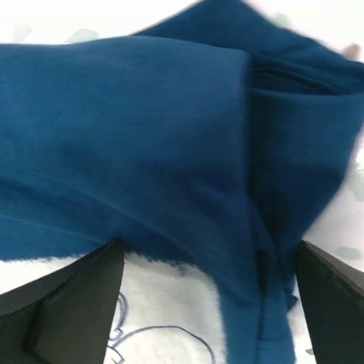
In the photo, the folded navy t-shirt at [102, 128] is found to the left of the gripper.
